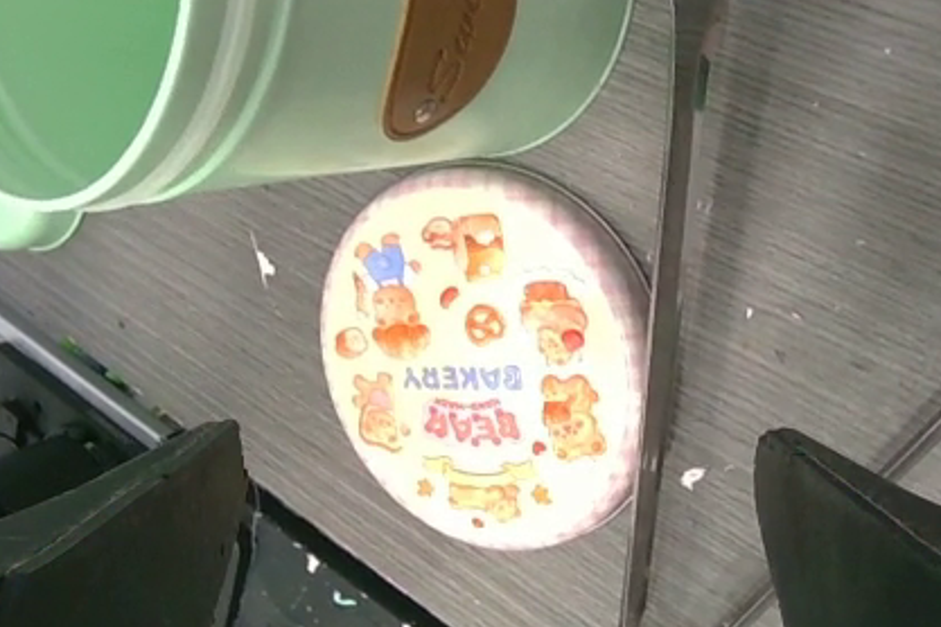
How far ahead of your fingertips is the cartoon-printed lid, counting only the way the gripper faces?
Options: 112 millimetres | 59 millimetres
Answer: 112 millimetres
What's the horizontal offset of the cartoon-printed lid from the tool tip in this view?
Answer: 6 millimetres to the left
